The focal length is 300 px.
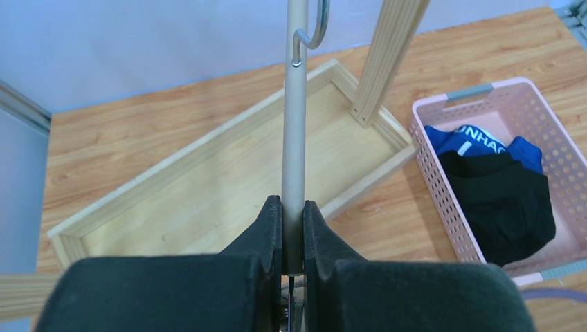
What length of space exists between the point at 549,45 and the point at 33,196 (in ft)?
3.488

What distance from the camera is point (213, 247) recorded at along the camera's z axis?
48.7cm

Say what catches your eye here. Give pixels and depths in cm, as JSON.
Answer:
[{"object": "basket", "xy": [432, 166], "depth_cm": 46.2}]

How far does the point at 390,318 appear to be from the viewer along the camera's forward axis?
1.19 inches

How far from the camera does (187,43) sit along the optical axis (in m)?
0.538

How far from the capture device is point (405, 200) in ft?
1.666

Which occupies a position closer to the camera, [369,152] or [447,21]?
[369,152]

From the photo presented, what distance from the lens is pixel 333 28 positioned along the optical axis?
1.909 feet

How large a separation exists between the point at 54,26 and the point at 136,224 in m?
0.334

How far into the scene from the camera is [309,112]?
0.578 metres

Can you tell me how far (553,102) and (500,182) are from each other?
1.010 feet

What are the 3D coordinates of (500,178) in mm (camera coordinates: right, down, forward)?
(276, 13, 404)

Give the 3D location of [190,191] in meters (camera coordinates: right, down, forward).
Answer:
(-0.190, 0.039, 0.525)

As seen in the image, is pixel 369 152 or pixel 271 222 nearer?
pixel 271 222

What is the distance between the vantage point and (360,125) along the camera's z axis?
1.841 ft

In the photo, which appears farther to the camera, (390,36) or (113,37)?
(113,37)

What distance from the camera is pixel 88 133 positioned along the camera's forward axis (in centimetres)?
58.8

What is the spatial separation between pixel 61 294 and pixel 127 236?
54.5 centimetres
